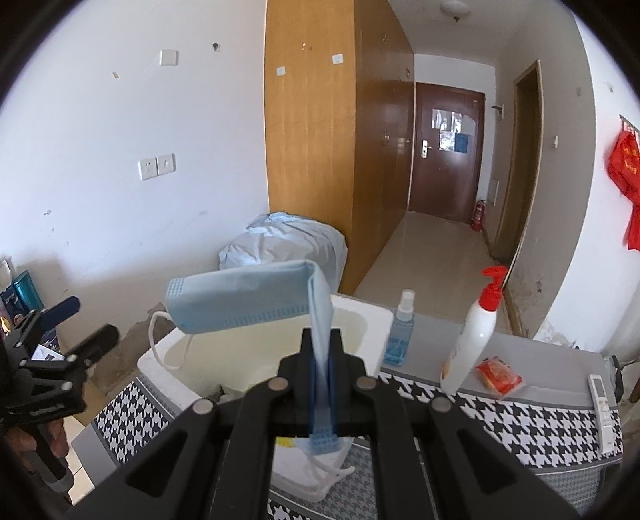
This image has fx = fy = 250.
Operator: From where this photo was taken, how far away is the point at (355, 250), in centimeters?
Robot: About 157.1 cm.
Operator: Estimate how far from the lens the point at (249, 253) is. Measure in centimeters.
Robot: About 121.2 cm.
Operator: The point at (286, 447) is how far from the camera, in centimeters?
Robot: About 11.8 cm.
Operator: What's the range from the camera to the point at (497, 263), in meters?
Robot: About 2.168 m.
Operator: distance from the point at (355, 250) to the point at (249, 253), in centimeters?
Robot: About 68.9 cm.
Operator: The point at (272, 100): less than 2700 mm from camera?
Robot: Yes.
